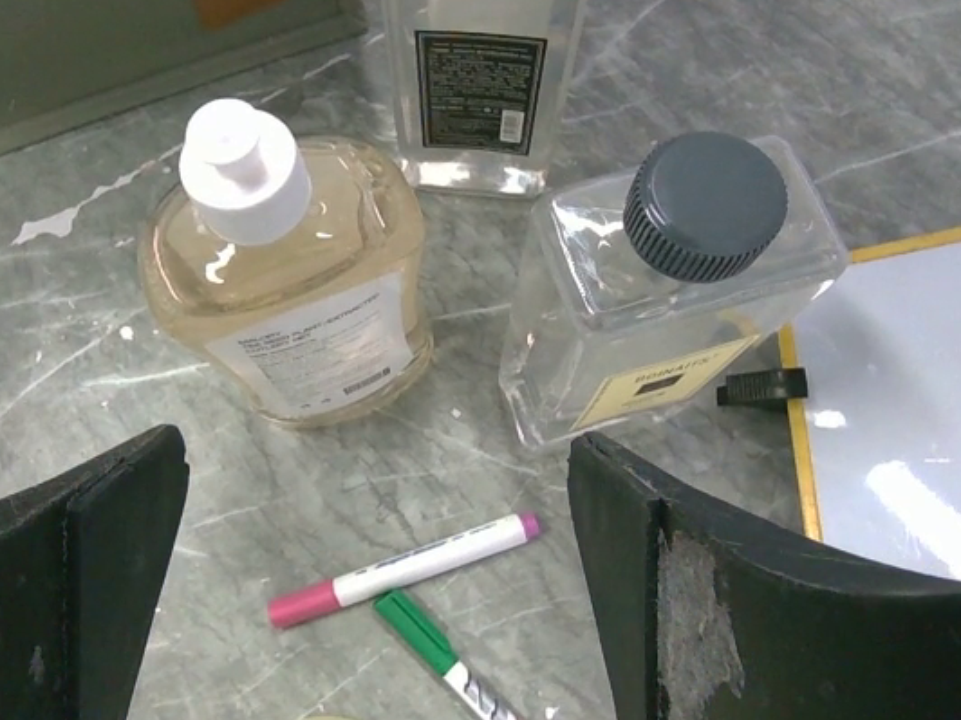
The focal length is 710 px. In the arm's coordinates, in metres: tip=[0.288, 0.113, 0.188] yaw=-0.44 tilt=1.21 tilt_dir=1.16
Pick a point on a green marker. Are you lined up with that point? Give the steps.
Green marker: at (436, 643)
Going straight down, the gripper lands at: (425, 524)
Gap right in the image ≈ 0.005 m
Gap up in the image ≈ -0.050 m
Image right, in the arm's axes = (cos(yaw), sin(yaw)) = (cos(-0.44), sin(-0.44)) = (0.905, -0.426)
Image up, in the arm's axes = (-sin(yaw), cos(yaw)) = (0.426, 0.905)
Move = gap right × image right + gap up × image up = 0.005 × (0.905, -0.426) + (-0.050) × (0.426, 0.905) = (-0.017, -0.047) m
New position = tip + move = (0.288, 0.113) + (-0.017, -0.047) = (0.271, 0.066) m
Length of the move = √((-0.017)² + (-0.047)²) = 0.050 m
Lined up (within 0.02 m)? 0.050 ≥ 0.02, so no
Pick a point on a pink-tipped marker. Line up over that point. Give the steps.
Pink-tipped marker: at (400, 571)
Going straight down, the gripper lands at: (425, 524)
Gap right in the image ≈ -0.010 m
Gap up in the image ≈ -0.020 m
Image right, in the arm's axes = (cos(yaw), sin(yaw)) = (cos(-0.44), sin(-0.44)) = (0.905, -0.426)
Image up, in the arm's axes = (-sin(yaw), cos(yaw)) = (0.426, 0.905)
Move = gap right × image right + gap up × image up = -0.010 × (0.905, -0.426) + (-0.020) × (0.426, 0.905) = (-0.018, -0.014) m
New position = tip + move = (0.288, 0.113) + (-0.018, -0.014) = (0.270, 0.099) m
Length of the move = √((-0.018)² + (-0.014)²) = 0.023 m
Lined up to begin with (within 0.02 m)? 0.023 ≥ 0.02, so no
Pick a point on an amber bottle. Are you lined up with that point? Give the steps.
Amber bottle: at (291, 291)
Going straight down, the gripper lands at: (425, 524)
Gap right in the image ≈ -0.032 m
Gap up in the image ≈ 0.051 m
Image right, in the arm's axes = (cos(yaw), sin(yaw)) = (cos(-0.44), sin(-0.44)) = (0.905, -0.426)
Image up, in the arm's axes = (-sin(yaw), cos(yaw)) = (0.426, 0.905)
Move = gap right × image right + gap up × image up = -0.032 × (0.905, -0.426) + 0.051 × (0.426, 0.905) = (-0.007, 0.060) m
New position = tip + move = (0.288, 0.113) + (-0.007, 0.060) = (0.281, 0.173) m
Length of the move = √((-0.007)² + 0.060²) = 0.060 m
Lined up (within 0.02 m)? 0.060 ≥ 0.02, so no
